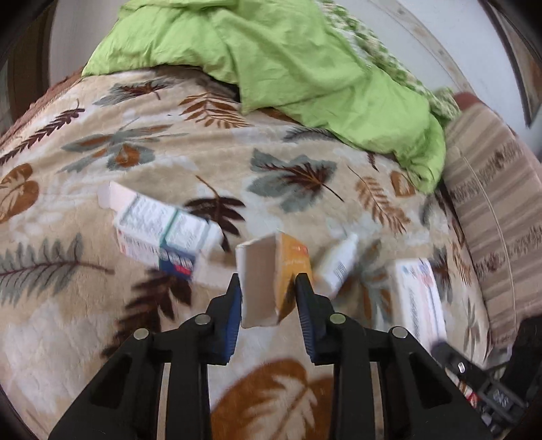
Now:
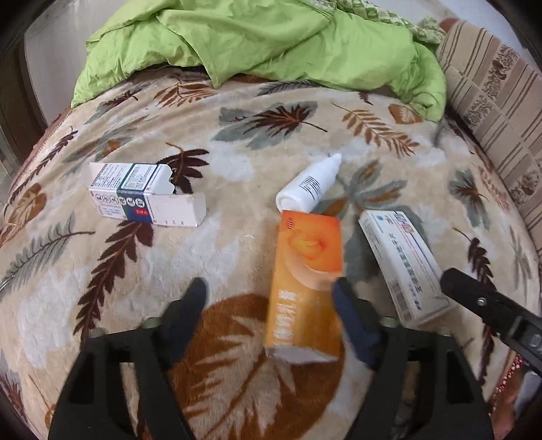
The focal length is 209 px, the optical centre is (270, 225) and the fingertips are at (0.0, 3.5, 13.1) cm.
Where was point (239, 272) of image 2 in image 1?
[277, 340]
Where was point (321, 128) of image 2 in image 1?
[339, 196]
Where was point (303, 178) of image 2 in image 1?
[334, 263]
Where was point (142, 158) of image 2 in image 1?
[169, 189]
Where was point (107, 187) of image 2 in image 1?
[145, 234]
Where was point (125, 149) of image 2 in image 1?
[149, 170]
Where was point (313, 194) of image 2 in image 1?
[341, 279]
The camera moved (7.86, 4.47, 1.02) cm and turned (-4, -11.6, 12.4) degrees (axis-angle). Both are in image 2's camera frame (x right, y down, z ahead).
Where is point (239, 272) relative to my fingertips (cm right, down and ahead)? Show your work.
Match in image 1: (277, 340)
Lens distortion: large, but it mostly cancels out here
With the camera's turn undone = (277, 340) rotated by (4, 11.6, -12.4) degrees = (342, 317)
Parallax in x = 342 - 239 = 103 px
Pixels from centre = 342 - 270 = 72 px
Depth = (focal length × move right - pixels from centre × move ahead) / parallax = (209 × 7.86 - 72 × 1.02) / 103 = (1642.74 - 73.44) / 103 = 1569.3 / 103 = 15.2 cm
Right of the camera = (x - centre x) × depth / focal length = (239 - 270) × 15.2 / 209 = -2.3 cm
Down from the camera = (y - centre y) × depth / focal length = (272 - 225) × 15.2 / 209 = 3.4 cm
From the fingertips = (right, down, depth) - fingertips = (-2.3, 3.4, 15.2) - (0.0, 3.5, 13.1) = (-2.3, -0.1, 2.1) cm
Between the fingers? no
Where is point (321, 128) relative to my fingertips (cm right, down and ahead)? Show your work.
Match in image 1: (339, 196)
Lens distortion: large, but it mostly cancels out here
With the camera's turn undone = (339, 196) rotated by (4, 11.6, -12.4) degrees = (380, 157)
Parallax in x = 380 - 321 = 59 px
Pixels from centre = 380 - 270 = 110 px
Depth = (focal length × move right - pixels from centre × move ahead) / parallax = (209 × 7.86 - 110 × 1.02) / 59 = (1642.74 - 112.2) / 59 = 1530.54 / 59 = 25.9 cm
Right of the camera ≈ 7.0 cm
Down from the camera ≈ -13.4 cm
From the fingertips = (right, down, depth) - fingertips = (7.0, -13.4, 25.9) - (0.0, 3.5, 13.1) = (7.0, -16.9, 12.8) cm
Between the fingers? no
